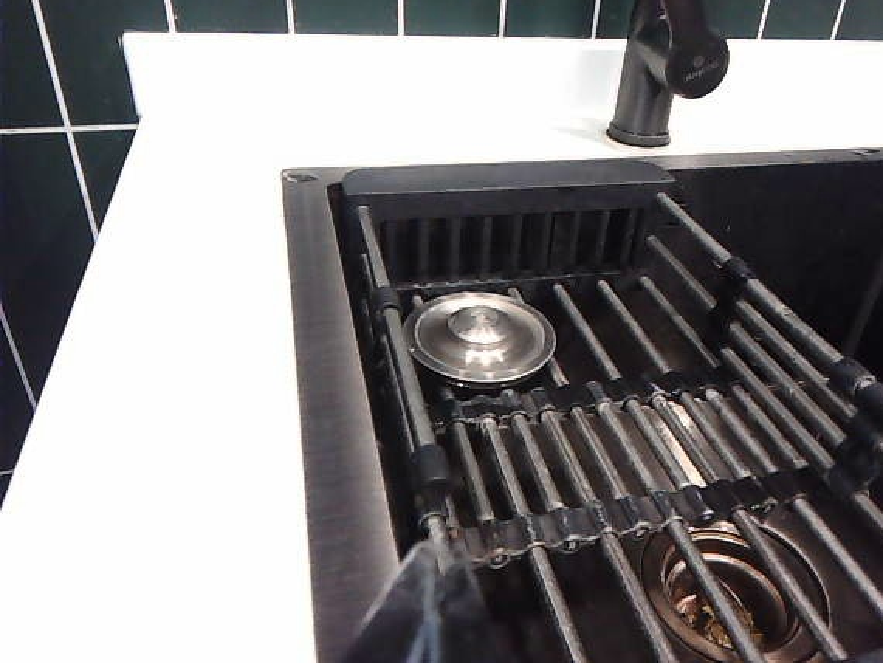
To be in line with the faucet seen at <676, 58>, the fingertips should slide 11 centimetres to the right.
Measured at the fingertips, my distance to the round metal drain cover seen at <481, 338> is 29 centimetres.
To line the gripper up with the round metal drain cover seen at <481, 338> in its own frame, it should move 1 centimetre to the left and 13 centimetres down.
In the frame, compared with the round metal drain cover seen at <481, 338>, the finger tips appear lower.
